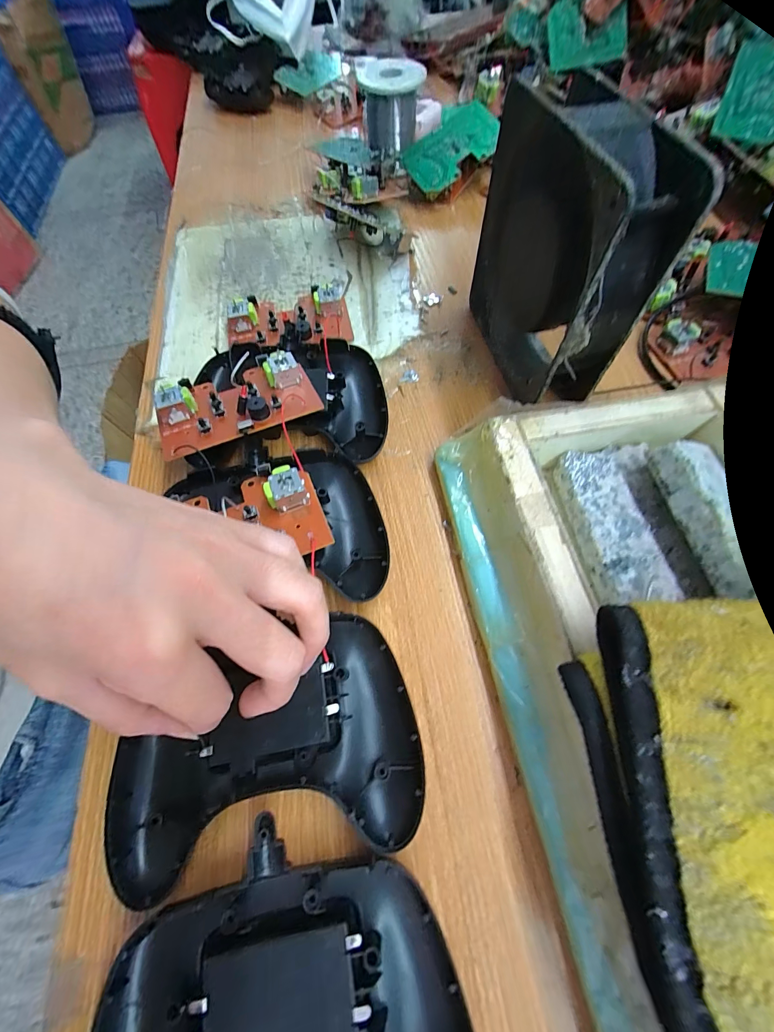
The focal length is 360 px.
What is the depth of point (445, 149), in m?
0.325
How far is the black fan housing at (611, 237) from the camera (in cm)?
20.6
